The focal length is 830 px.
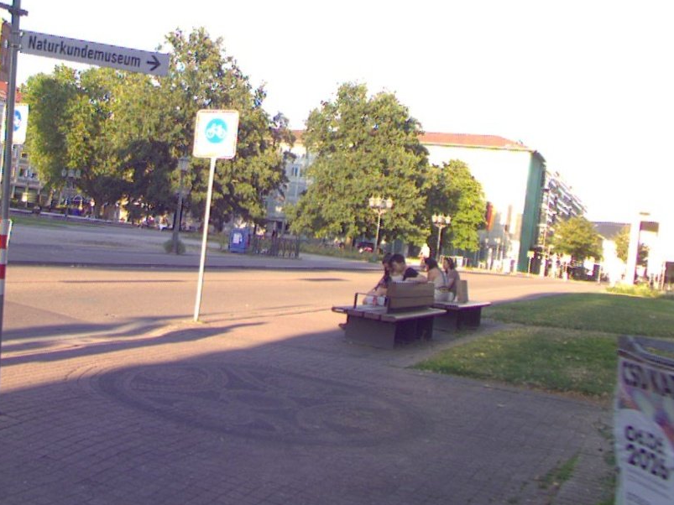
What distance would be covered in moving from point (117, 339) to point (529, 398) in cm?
457

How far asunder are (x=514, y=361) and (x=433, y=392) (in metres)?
2.58

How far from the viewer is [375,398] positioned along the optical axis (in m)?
7.87

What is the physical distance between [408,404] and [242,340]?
130 inches

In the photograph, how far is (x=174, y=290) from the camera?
54.5 feet

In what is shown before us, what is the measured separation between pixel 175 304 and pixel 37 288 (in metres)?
2.43

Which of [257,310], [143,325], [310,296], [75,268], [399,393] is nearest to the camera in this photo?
[399,393]

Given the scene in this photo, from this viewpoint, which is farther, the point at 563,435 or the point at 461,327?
the point at 461,327

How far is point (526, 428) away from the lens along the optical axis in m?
7.38

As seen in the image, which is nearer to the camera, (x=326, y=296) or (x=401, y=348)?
(x=401, y=348)

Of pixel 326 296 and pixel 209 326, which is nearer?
pixel 209 326

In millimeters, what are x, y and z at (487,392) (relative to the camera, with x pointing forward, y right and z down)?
(8743, 1453, 1344)

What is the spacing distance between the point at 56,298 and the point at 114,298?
1356 mm

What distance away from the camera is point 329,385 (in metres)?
8.21

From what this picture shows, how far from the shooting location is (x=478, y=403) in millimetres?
8184

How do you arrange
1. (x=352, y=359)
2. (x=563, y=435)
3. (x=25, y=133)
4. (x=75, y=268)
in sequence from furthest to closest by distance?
(x=75, y=268)
(x=25, y=133)
(x=352, y=359)
(x=563, y=435)

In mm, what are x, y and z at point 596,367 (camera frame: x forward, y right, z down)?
(10592, 2997, 1316)

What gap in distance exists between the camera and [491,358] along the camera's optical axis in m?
10.9

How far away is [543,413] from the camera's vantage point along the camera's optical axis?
8.02m

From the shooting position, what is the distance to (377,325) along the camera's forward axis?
1135 cm

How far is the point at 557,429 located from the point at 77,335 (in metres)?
5.46

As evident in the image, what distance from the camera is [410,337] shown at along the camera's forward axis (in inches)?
486

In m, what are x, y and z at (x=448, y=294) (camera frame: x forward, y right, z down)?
(15.96, 1.98, 0.75)
